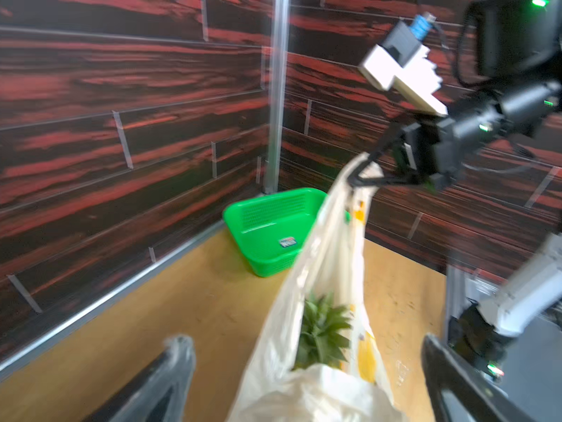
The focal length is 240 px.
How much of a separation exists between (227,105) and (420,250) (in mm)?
756

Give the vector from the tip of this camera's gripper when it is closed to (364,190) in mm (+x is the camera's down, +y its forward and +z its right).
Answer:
(-74, 181, 92)

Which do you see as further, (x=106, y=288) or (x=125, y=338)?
(x=106, y=288)

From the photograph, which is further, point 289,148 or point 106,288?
point 289,148

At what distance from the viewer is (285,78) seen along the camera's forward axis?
0.812m

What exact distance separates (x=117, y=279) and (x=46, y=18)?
488mm

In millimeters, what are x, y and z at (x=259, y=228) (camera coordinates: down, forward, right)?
(55, 813, -68)

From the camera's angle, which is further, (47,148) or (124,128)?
(124,128)

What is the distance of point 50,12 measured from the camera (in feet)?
1.203

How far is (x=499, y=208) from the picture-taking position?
0.596 m

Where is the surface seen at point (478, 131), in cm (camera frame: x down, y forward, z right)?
(-7.1, 21.0, 19.0)

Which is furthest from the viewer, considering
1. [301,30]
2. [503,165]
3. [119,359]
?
[301,30]

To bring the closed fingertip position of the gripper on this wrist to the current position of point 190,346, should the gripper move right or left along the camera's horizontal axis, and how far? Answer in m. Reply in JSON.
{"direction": "left", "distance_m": 0.045}

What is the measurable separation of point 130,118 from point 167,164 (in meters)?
0.125

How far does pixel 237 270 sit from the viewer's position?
2.199 ft

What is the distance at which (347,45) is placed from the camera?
66.5cm

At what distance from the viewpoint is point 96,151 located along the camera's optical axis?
0.471 m

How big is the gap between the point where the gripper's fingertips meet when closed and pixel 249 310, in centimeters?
52.1

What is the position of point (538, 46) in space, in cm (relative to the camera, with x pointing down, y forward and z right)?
(-12.9, 17.8, 21.5)

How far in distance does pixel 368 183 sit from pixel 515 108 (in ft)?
0.477

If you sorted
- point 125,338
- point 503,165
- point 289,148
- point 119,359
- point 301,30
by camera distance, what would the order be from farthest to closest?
point 289,148
point 301,30
point 503,165
point 125,338
point 119,359

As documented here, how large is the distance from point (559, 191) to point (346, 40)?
655 mm

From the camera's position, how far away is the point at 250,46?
2.262 ft

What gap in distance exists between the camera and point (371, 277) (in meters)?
0.684

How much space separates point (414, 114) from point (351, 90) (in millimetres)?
530

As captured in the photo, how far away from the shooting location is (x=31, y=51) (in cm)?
36.4

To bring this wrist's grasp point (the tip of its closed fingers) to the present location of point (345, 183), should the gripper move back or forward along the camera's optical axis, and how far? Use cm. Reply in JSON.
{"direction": "forward", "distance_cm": 18.2}
